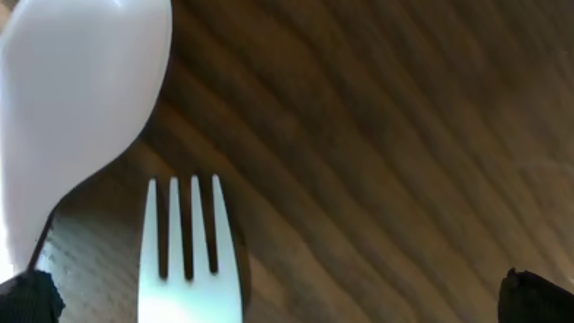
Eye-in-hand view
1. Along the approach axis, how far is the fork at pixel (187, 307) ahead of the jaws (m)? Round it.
0.02 m
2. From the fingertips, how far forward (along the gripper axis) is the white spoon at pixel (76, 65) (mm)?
26 mm
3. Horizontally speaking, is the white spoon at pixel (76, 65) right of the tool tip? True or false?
False
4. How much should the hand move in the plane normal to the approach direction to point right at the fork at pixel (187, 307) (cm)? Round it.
Left: 2 cm and down: 2 cm
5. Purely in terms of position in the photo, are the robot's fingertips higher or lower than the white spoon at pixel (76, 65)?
Lower
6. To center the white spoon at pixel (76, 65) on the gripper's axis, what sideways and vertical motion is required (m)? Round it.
Left: 0.04 m and up: 0.04 m
